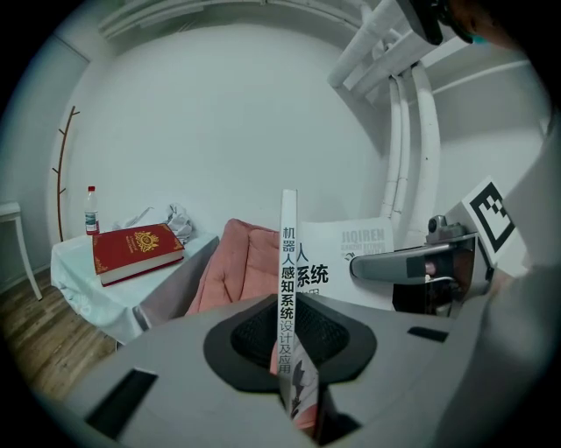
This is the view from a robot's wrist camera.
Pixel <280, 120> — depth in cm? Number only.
66.5
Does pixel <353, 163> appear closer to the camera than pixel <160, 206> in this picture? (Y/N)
N
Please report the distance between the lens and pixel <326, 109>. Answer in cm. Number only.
68.4
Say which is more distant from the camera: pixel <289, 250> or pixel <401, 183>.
pixel <401, 183>
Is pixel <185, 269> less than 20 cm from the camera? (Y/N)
N
